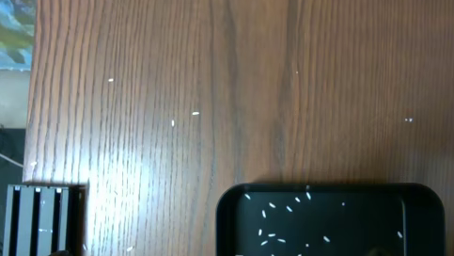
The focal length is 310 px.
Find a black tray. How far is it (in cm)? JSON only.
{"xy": [354, 214], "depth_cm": 28.6}
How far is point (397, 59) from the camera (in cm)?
29.3
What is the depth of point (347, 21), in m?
0.296
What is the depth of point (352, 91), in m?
0.294
